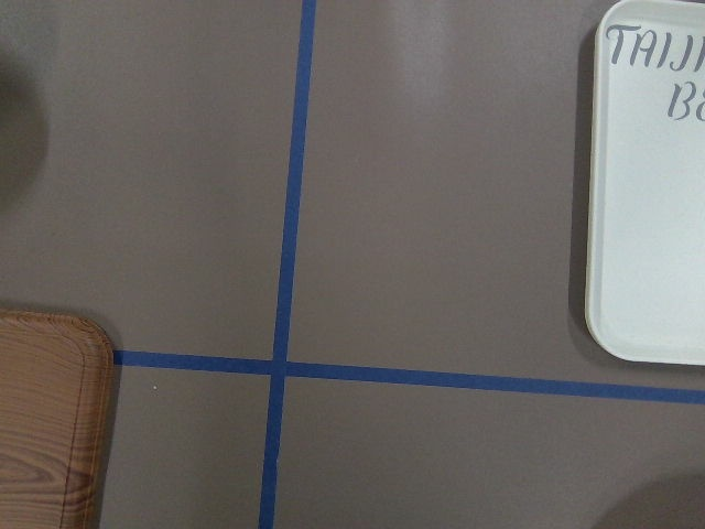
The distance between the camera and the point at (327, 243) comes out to 36.6 cm.
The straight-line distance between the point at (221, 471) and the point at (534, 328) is 24.1 cm.
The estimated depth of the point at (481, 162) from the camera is 37.5 cm.
